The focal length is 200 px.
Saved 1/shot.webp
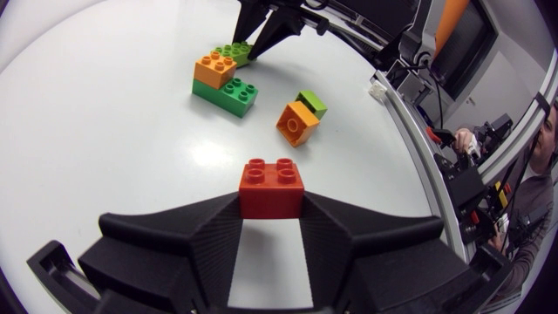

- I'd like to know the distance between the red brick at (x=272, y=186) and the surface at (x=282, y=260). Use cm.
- about 6.5 cm
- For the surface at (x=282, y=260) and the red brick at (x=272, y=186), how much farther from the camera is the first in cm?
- about 2.3 cm
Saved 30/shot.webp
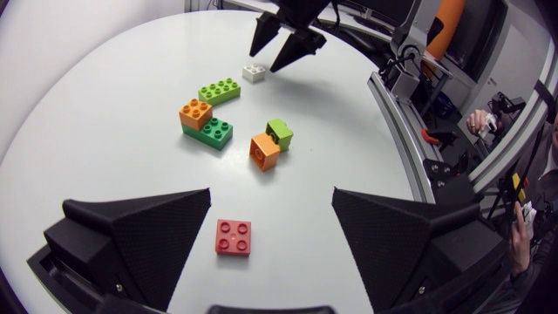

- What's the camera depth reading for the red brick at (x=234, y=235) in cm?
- about 16.2 cm
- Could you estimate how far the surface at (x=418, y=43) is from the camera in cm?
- about 26.8 cm
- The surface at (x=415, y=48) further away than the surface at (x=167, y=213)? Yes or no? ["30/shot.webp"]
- yes
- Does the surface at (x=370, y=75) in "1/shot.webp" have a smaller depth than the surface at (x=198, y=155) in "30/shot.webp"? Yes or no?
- no
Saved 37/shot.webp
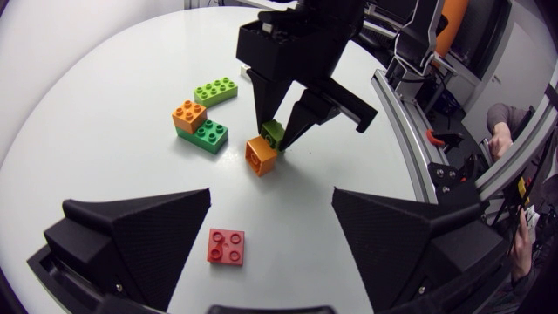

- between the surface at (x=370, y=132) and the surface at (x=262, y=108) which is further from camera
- the surface at (x=370, y=132)
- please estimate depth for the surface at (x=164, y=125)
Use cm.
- about 25.2 cm
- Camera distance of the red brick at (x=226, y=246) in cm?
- about 15.2 cm
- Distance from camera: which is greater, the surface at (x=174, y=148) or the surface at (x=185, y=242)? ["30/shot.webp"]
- the surface at (x=174, y=148)
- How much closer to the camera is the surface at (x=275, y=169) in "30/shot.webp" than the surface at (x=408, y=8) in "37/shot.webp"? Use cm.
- 93.1 cm
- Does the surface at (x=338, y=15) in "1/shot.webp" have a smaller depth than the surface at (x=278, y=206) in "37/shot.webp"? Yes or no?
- no
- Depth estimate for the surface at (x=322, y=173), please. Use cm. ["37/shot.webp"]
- about 23.9 cm
